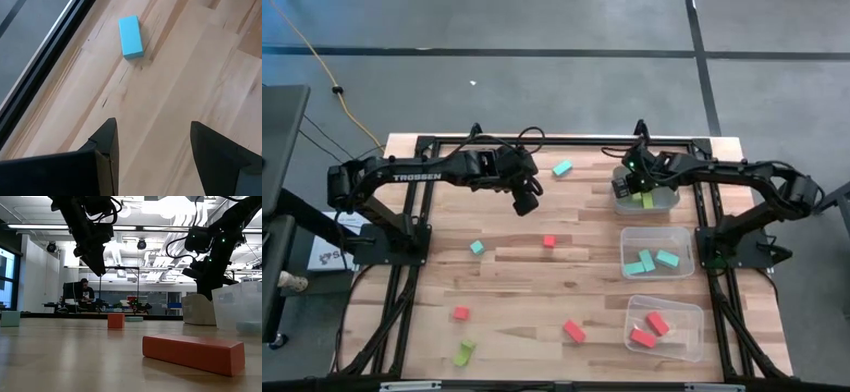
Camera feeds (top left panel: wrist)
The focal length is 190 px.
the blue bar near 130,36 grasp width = 3.0 centimetres
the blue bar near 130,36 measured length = 6.3 centimetres
